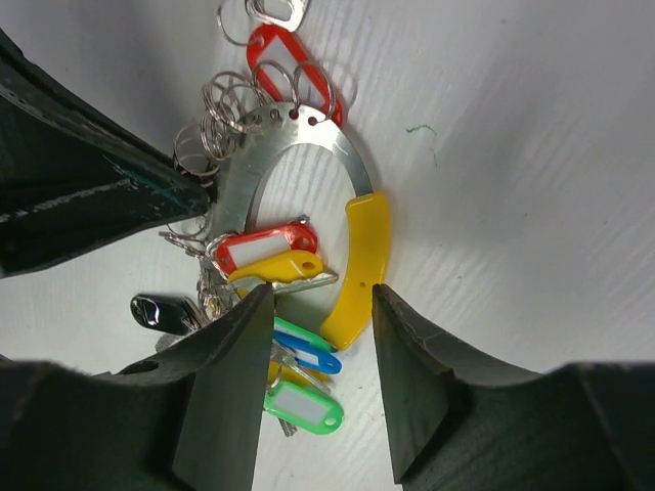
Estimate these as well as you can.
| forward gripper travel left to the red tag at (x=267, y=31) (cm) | 7.7 |
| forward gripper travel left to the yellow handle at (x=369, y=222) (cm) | 3.1 |
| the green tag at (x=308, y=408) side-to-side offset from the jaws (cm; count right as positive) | -0.9 |
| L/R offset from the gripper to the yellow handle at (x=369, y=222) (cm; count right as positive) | 1.9 |
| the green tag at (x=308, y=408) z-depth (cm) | 22.1 |
